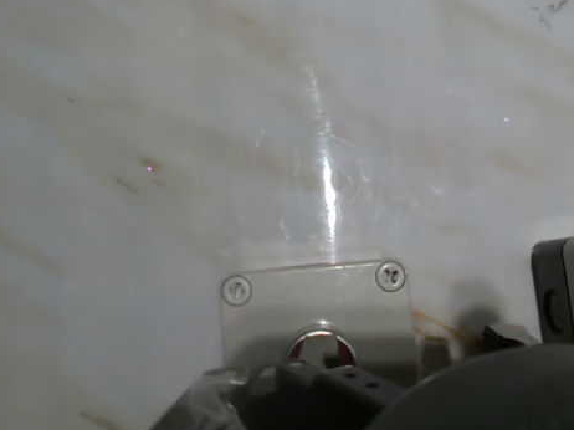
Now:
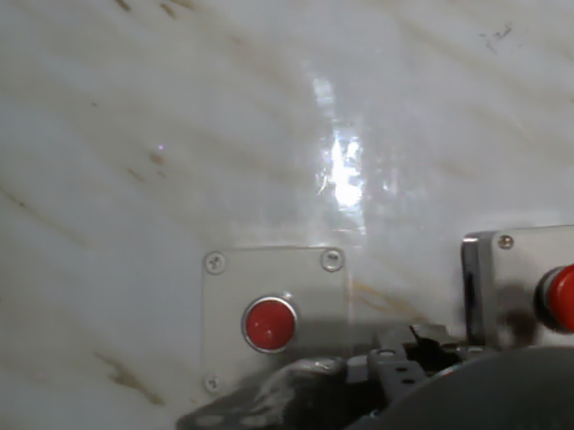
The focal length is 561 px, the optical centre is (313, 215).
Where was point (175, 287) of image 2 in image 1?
[178, 323]
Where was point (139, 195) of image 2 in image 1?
[130, 210]
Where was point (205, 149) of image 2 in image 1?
[210, 151]
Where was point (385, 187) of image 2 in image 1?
[432, 189]
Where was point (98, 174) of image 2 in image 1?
[78, 186]
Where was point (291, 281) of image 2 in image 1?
[338, 307]
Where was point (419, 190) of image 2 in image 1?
[472, 192]
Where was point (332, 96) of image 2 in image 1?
[361, 83]
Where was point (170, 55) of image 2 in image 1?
[164, 39]
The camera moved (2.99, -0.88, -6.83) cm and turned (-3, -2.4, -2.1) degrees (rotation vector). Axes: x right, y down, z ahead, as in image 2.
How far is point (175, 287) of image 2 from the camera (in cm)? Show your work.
Same point in image 1: (178, 323)
Lens distortion: small
Corrected for the turn = (178, 323) rotated by (3, 2.4, 2.1) degrees = (200, 287)
Parallax in x = 200 - 175 = 25 px
Pixels from centre = 200 - 313 = -113 px
Depth = (focal length · move right - pixels from centre · move ahead) / parallax = (561 · 2.99 - (-113) · (-6.83)) / 25 = (1677.39 - 771.79) / 25 = 905.6 / 25 = 36.2 cm
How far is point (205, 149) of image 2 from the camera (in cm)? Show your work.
Same point in image 1: (210, 151)
Lens distortion: small
Corrected for the turn = (210, 151) rotated by (3, 2.4, 2.1) degrees = (236, 118)
Parallax in x = 236 - 205 = 31 px
Pixels from centre = 236 - 313 = -77 px
Depth = (focal length · move right - pixels from centre · move ahead) / parallax = (561 · 2.99 - (-77) · (-6.83)) / 31 = (1677.39 - 525.91) / 31 = 1151.48 / 31 = 37.1 cm
